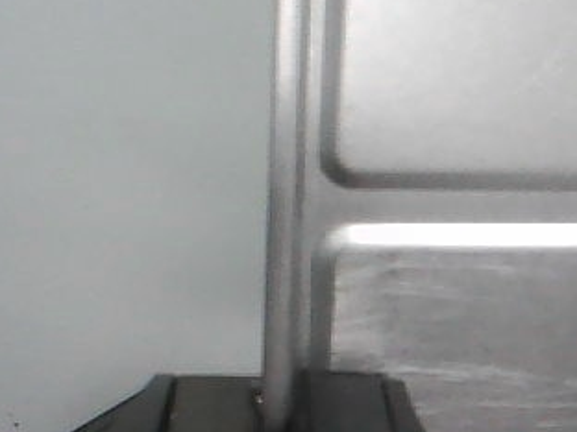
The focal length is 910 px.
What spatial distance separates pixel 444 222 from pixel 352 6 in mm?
32

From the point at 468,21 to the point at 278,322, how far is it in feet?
0.156

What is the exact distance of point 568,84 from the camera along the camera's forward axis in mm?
129

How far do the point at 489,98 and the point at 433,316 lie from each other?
3.1 centimetres

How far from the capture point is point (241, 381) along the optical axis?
113 mm

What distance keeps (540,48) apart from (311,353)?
0.052 m

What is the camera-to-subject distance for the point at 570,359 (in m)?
0.134

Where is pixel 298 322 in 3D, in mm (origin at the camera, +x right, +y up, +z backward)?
(1, -14, -121)

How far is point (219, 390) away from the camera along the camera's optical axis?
0.111 metres

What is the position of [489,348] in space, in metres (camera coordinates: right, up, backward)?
(0.028, -0.019, -0.131)

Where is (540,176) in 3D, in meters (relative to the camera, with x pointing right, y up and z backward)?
(0.035, 0.005, -0.130)

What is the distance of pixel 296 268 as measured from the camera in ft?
0.400

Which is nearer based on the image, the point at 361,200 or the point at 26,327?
the point at 361,200

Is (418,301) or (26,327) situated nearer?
(418,301)

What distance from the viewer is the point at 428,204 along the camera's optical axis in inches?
5.01

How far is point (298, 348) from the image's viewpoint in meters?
0.120

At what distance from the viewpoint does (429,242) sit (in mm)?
128

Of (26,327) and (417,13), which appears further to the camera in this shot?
(26,327)

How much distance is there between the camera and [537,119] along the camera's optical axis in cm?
12.9

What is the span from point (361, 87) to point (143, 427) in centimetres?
5.3
